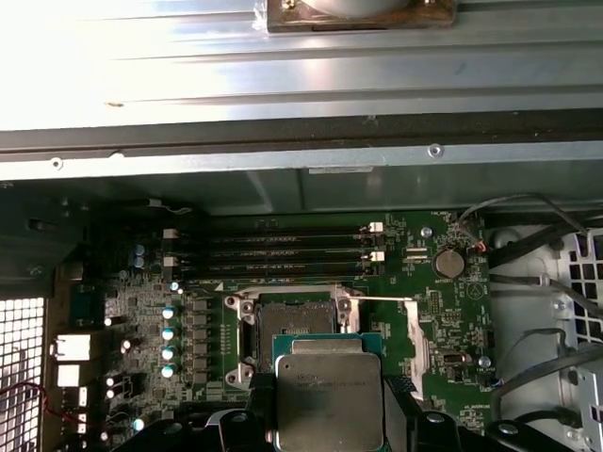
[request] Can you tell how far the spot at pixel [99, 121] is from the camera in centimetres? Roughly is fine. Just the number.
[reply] 31
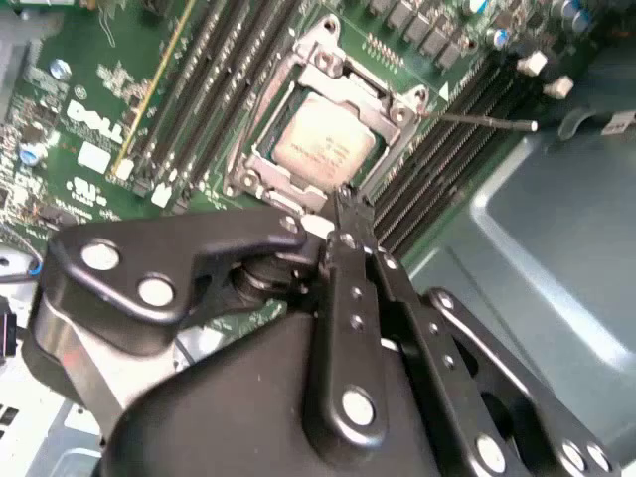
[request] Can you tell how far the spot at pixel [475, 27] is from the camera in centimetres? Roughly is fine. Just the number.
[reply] 18
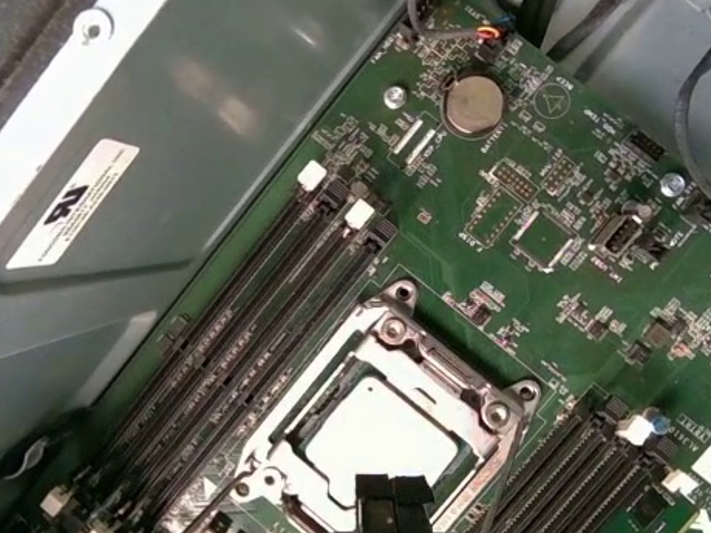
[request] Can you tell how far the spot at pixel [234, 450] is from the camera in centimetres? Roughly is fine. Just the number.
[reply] 23
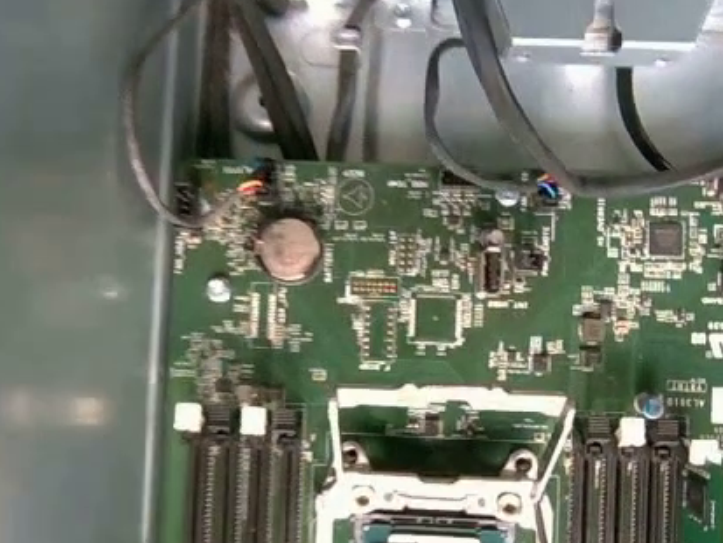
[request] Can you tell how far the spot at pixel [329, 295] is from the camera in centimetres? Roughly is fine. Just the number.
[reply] 23
